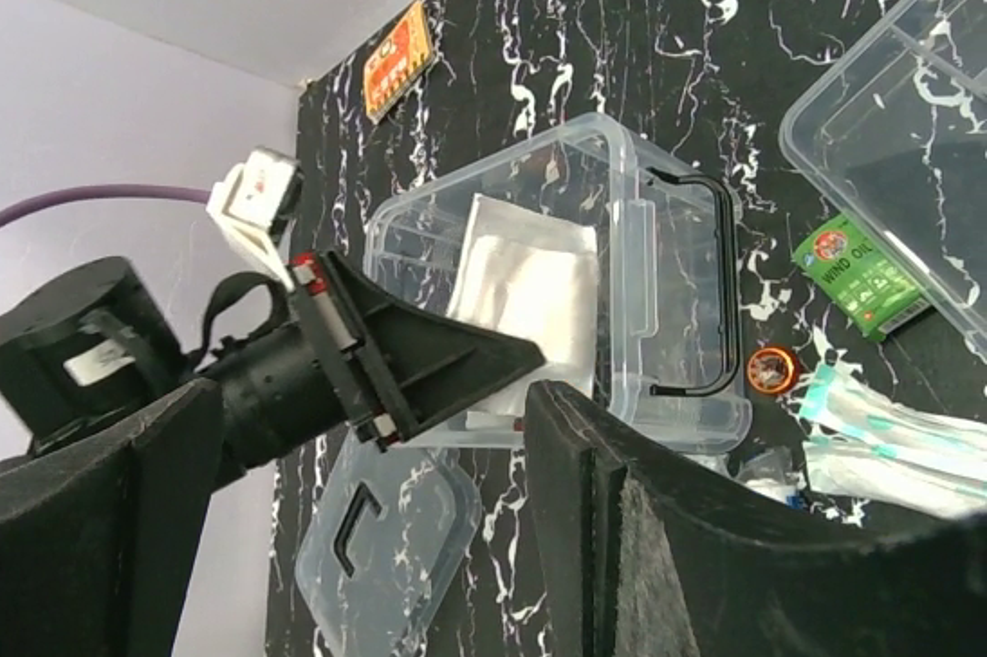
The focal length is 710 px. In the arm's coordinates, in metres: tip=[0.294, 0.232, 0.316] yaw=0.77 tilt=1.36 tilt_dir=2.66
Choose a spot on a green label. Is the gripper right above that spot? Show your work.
Green label: at (836, 257)
Where the gripper would land: (915, 466)
Error right in the image ≈ -0.010 m
Error up in the image ≈ 0.100 m
Image right, in the arm's axes = (cos(yaw), sin(yaw)) = (cos(0.77), sin(0.77)) = (0.718, 0.696)
Image up, in the arm's axes = (-sin(yaw), cos(yaw)) = (-0.696, 0.718)
Move = error right × image right + error up × image up = -0.010 × (0.718, 0.696) + 0.100 × (-0.696, 0.718) = (-0.077, 0.065) m
Target = tip + move = (0.294, 0.232) + (-0.077, 0.065) = (0.217, 0.297) m
Length of the move = √((-0.077)² + 0.065²) = 0.101 m
Lined up (within 0.02 m)? 0.101 ≥ 0.02, so no
